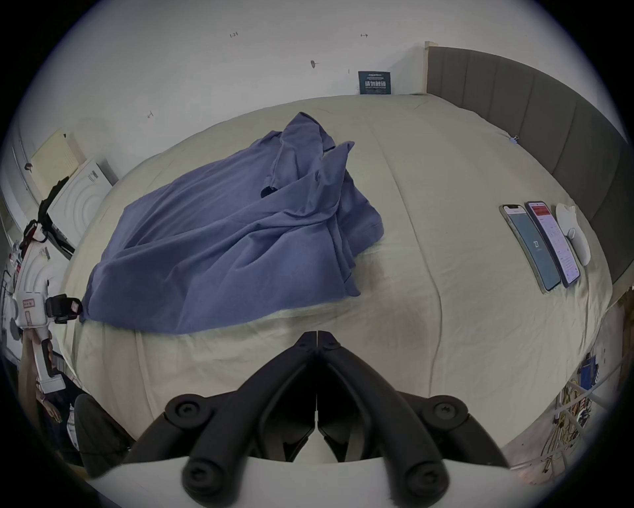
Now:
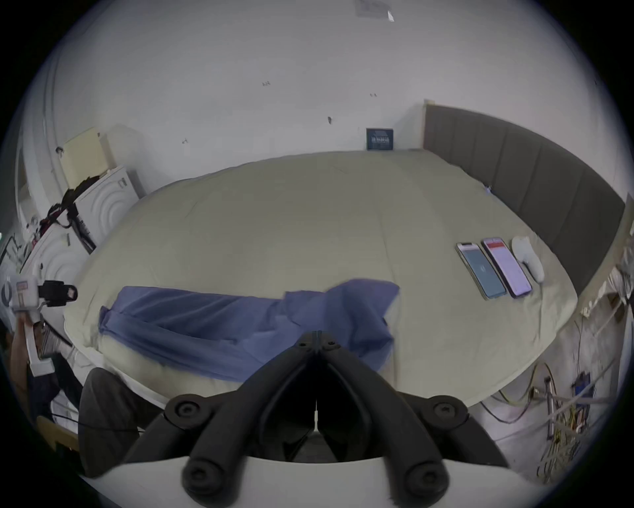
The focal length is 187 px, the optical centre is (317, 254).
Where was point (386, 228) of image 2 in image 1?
[401, 177]
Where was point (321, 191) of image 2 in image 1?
hidden
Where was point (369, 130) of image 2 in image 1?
[361, 73]
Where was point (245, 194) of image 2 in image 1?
[207, 155]
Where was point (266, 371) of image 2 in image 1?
on the gripper
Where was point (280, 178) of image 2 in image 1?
[252, 129]
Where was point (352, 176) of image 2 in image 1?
[344, 116]
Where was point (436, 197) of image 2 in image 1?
[459, 141]
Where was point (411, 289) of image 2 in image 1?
[455, 284]
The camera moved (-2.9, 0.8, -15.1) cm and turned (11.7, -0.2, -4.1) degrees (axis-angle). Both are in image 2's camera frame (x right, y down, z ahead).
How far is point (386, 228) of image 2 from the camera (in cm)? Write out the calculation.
Same point in image 1: (401, 177)
Lens distortion: too large to triangulate
Estimated depth ≈ 41.1 cm
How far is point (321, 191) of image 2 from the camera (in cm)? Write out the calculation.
Same point in image 1: hidden, so can't triangulate
Estimated depth ≈ 56.6 cm
